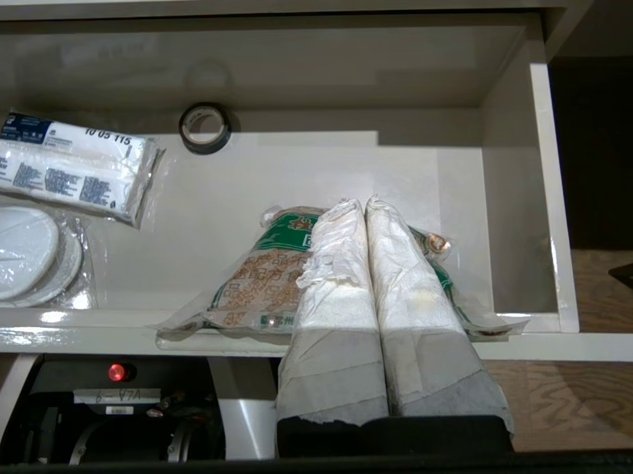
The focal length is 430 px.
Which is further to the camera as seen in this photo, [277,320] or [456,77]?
[456,77]

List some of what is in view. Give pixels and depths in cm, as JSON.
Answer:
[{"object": "grain bag", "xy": [260, 276], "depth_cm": 34.0}]

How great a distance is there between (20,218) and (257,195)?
269mm

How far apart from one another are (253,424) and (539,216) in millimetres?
457

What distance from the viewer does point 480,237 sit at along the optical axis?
1.620ft

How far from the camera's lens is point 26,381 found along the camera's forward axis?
61.5cm

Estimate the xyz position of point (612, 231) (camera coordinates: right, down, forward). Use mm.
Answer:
(626, -12, 880)

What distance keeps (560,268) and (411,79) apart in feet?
0.83

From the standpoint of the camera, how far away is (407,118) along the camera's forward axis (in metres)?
0.53

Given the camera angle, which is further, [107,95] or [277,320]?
[107,95]

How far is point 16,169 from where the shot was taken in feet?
1.68

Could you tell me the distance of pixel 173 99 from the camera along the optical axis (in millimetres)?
525

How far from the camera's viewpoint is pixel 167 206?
1.729ft

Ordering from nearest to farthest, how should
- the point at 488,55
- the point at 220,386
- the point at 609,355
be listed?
the point at 609,355, the point at 488,55, the point at 220,386

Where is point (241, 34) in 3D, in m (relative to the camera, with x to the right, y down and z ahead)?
(-0.070, -0.187, 0.394)

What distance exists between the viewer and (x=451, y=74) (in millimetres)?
451

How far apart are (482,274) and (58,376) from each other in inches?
23.89

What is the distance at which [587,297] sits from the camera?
86.0 centimetres
